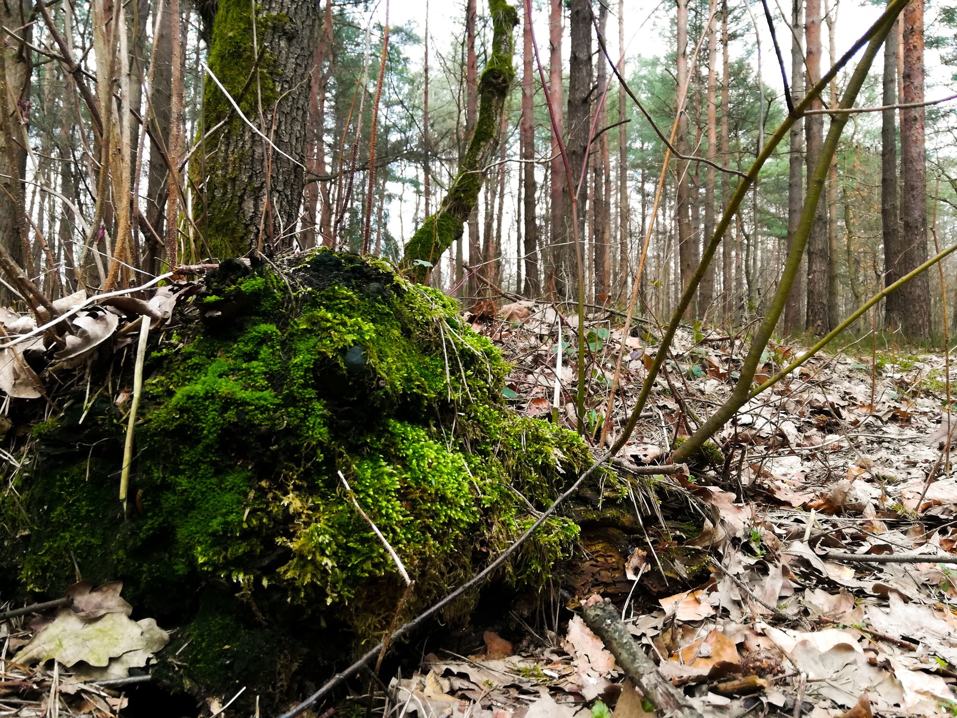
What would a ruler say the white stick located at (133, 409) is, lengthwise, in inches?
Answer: around 6 in
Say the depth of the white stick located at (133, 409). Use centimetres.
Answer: around 49 cm
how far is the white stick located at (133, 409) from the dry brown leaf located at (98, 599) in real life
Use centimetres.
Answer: around 16 cm
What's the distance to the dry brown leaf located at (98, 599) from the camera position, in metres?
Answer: around 0.49 m
